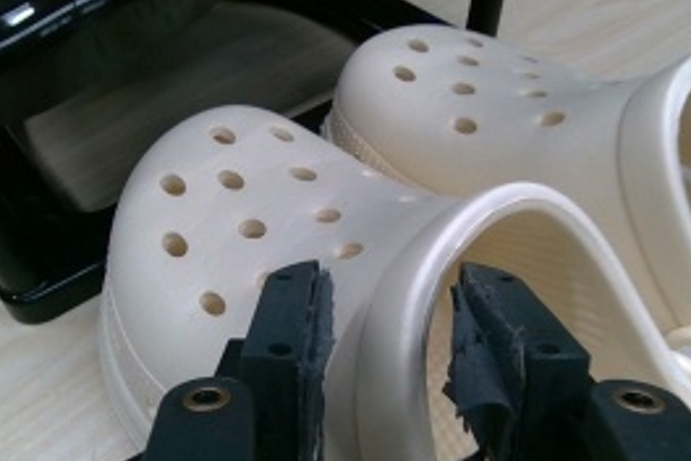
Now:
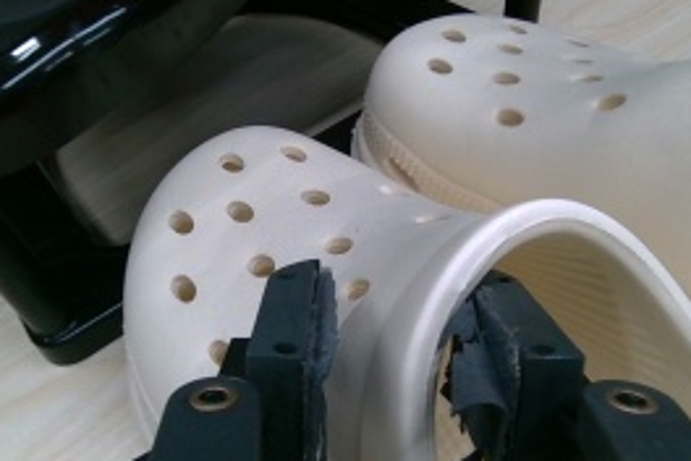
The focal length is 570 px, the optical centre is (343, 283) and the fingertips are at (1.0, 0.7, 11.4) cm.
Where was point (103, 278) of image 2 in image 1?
[87, 238]
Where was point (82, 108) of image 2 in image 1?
[76, 72]
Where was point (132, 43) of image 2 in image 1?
[126, 15]
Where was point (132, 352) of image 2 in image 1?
[109, 311]
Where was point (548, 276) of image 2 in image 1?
[514, 250]
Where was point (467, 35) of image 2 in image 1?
[429, 45]
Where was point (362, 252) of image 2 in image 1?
[350, 223]
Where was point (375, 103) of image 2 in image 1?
[344, 103]
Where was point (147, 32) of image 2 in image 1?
[141, 7]
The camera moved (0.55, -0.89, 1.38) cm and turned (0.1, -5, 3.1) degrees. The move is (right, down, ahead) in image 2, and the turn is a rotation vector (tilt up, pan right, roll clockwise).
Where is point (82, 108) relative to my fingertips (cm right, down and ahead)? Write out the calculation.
Match in image 1: (76, 72)
Lens distortion: small
Corrected for the turn = (76, 72) rotated by (-0.1, 5, -3.1) degrees = (124, 94)
Parallax in x = 124 - 82 = 42 px
Pixels from centre = 124 - 343 = -219 px
Depth = (focal length × move right - pixels from centre × move ahead) / parallax = (570 × 0.55 - (-219) × 1.38) / 42 = (313.5 - (-302.22)) / 42 = 615.72 / 42 = 14.7 cm
Right of the camera = (x - centre x) × depth / focal length = (82 - 343) × 14.7 / 570 = -6.7 cm
Down from the camera = (y - centre y) × depth / focal length = (108 - 283) × 14.7 / 570 = -4.5 cm
Offset = (right, down, depth) - fingertips = (-6.7, -4.5, 14.7) - (1.0, 0.7, 11.4) = (-7.7, -5.2, 3.3) cm
Would the fingertips close on that exact spot? no
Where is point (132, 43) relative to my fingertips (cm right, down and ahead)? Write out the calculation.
Match in image 1: (126, 15)
Lens distortion: small
Corrected for the turn = (126, 15) rotated by (-0.1, 5, -3.1) degrees = (168, 35)
Parallax in x = 168 - 132 = 36 px
Pixels from centre = 168 - 343 = -175 px
Depth = (focal length × move right - pixels from centre × move ahead) / parallax = (570 × 0.55 - (-175) × 1.38) / 36 = (313.5 - (-241.5)) / 36 = 555 / 36 = 15.4 cm
Right of the camera = (x - centre x) × depth / focal length = (132 - 343) × 15.4 / 570 = -5.7 cm
Down from the camera = (y - centre y) × depth / focal length = (43 - 283) × 15.4 / 570 = -6.5 cm
Offset = (right, down, depth) - fingertips = (-5.7, -6.5, 15.4) - (1.0, 0.7, 11.4) = (-6.7, -7.2, 4.0) cm
Would the fingertips close on that exact spot? no
